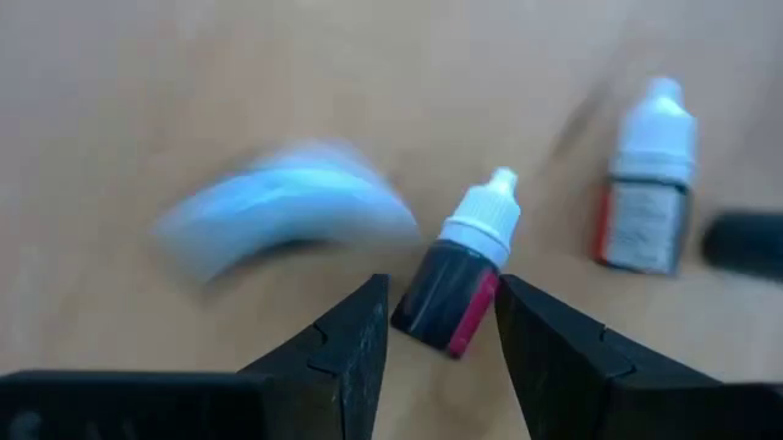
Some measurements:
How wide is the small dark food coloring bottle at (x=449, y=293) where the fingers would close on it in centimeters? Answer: 1.7 cm.
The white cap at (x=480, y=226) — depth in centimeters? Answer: 9.5 cm.
